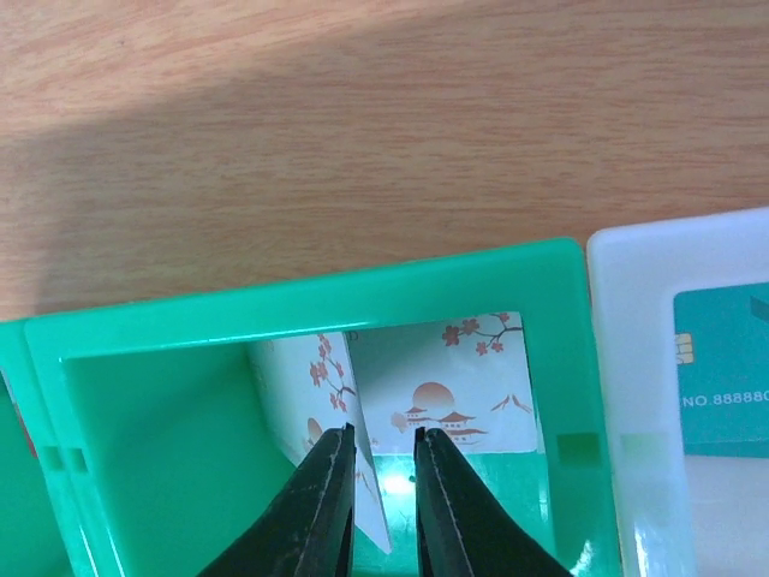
**Question:** Looking from the camera, should the label 'the teal card at pixel [726, 366] is on the right of the white blossom-print card at pixel [314, 386]' be rejected?
**Answer:** no

**Question:** Does a push to the left in the image carry the white blossom-print card at pixel [314, 386] toward or away from the teal card at pixel [726, 366]?
**Answer:** away from

